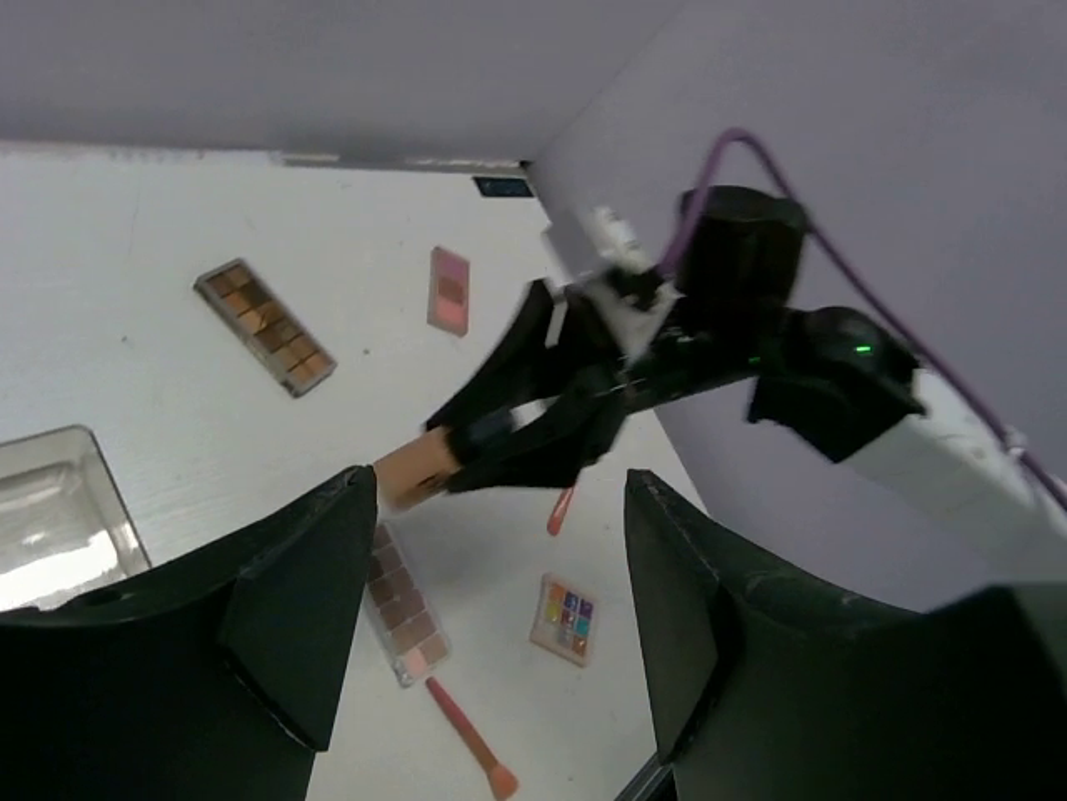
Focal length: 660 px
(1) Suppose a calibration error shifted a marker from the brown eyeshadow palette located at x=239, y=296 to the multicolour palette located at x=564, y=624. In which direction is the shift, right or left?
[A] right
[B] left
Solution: [A]
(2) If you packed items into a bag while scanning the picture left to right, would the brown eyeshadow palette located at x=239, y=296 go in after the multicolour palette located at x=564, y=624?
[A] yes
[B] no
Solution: [B]
